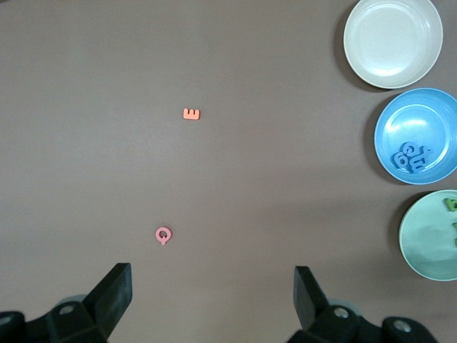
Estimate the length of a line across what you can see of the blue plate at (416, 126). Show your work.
Actual size: about 19.5 cm
Edges: (415, 89), (415, 184)
Apparent size = 184 - 89 = 95 px
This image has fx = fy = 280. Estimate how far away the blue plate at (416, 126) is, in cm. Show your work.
Depth = focal length * actual size / apparent size = 280 * 19.5 / 95 = 57.5 cm
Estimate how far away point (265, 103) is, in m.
0.584
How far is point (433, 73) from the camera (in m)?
0.581
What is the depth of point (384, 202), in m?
0.602
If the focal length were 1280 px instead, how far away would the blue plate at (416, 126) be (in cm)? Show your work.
Depth = focal length * actual size / apparent size = 1280 * 19.5 / 95 = 262.7 cm
